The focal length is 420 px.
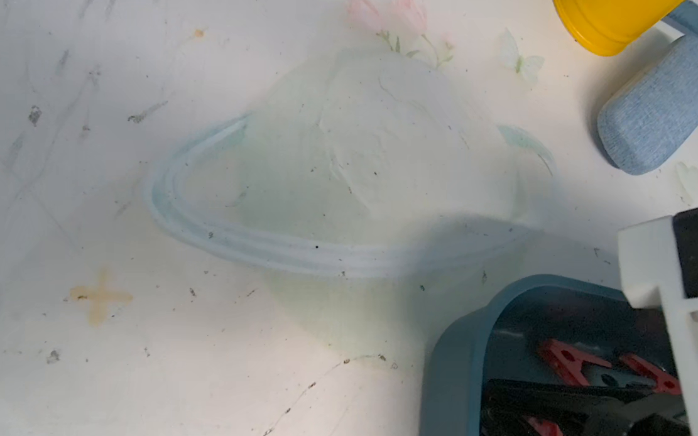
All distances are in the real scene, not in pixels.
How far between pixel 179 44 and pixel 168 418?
7.23 inches

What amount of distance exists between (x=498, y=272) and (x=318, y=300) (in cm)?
12.5

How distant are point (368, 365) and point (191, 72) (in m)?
0.179

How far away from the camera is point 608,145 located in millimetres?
326

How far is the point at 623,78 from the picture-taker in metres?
0.379

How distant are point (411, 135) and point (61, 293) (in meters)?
0.208

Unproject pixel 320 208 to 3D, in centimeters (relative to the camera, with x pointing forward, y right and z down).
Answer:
(24.8, -1.6, -0.3)

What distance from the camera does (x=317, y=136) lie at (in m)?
0.262

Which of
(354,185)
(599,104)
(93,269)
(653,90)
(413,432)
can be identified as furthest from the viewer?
(599,104)

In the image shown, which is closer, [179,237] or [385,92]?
[179,237]

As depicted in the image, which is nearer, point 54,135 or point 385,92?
point 54,135

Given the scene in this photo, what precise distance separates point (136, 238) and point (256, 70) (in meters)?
0.112

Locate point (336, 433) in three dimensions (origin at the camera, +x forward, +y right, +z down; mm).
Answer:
(212, -6, 107)

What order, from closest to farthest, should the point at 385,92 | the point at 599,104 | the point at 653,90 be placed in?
the point at 385,92, the point at 653,90, the point at 599,104

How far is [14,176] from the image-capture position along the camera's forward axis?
20.5 centimetres

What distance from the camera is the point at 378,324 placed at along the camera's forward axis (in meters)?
0.238

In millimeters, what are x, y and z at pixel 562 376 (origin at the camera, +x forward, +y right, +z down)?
(261, 142, 98)

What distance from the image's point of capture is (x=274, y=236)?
235 millimetres

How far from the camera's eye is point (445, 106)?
30.1 centimetres

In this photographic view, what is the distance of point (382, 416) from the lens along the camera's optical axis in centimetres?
22.2

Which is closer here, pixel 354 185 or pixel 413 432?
pixel 413 432

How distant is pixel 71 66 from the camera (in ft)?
0.750

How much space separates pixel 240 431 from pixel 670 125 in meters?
0.365
